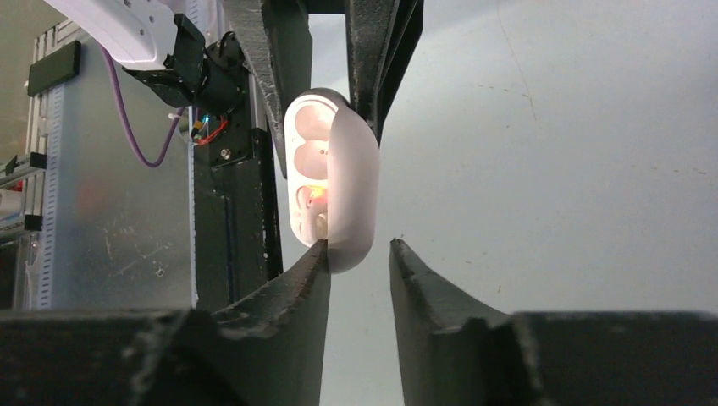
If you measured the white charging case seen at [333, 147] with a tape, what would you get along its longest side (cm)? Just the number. 6.6
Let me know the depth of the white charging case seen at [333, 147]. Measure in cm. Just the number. 11.5
